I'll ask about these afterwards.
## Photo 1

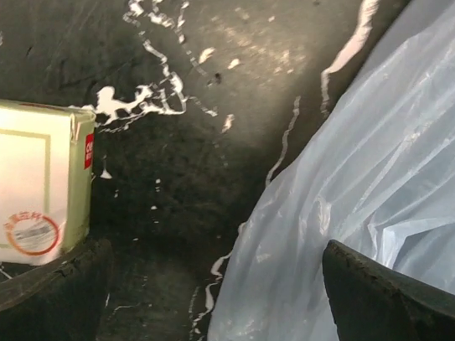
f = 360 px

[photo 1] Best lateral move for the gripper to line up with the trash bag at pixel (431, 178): right.
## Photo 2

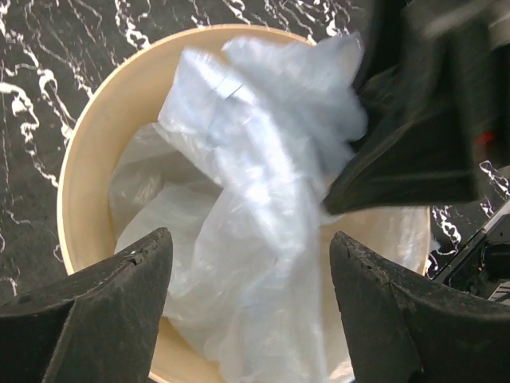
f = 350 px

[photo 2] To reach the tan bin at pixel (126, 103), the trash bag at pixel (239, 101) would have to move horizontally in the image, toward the left.
